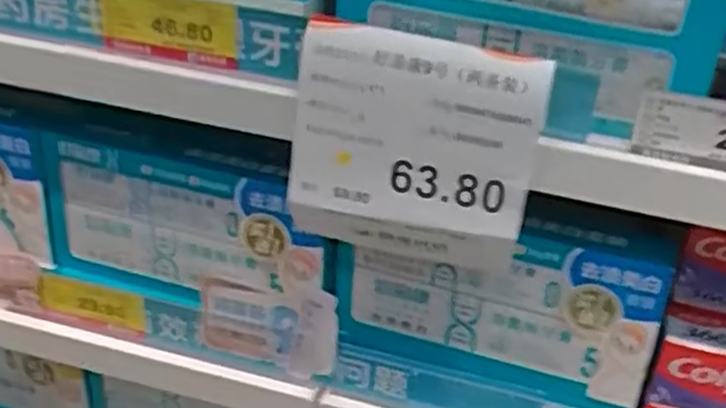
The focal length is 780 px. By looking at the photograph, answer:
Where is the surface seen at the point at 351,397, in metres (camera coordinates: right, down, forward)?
(-0.008, 0.142, 0.566)

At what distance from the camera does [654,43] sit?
1.353 ft

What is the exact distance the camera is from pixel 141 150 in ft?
1.866

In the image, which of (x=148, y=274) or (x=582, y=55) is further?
(x=148, y=274)

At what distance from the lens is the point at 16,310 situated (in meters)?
0.638

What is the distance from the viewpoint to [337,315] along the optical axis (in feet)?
1.802

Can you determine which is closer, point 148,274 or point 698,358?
point 698,358

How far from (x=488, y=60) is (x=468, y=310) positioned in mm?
184

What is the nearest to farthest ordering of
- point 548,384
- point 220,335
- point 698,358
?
point 698,358
point 548,384
point 220,335

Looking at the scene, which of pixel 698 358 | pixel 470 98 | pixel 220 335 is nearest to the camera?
pixel 470 98

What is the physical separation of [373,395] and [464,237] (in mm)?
165

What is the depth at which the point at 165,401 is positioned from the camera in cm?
65.6

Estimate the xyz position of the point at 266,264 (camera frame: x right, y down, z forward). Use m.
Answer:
(-0.067, 0.043, 0.556)

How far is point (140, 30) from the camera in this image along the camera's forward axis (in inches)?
19.64

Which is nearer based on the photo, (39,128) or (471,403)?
(471,403)

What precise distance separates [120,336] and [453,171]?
0.322 meters

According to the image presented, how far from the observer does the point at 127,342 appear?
621 mm

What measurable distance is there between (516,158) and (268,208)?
186mm

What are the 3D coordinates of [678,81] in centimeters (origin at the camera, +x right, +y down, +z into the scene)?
(17.3, -6.7, 41.4)

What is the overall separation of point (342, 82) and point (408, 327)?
7.60 inches

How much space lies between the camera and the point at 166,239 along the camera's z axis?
57.4cm

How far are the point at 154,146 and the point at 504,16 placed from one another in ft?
0.888

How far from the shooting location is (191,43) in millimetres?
491
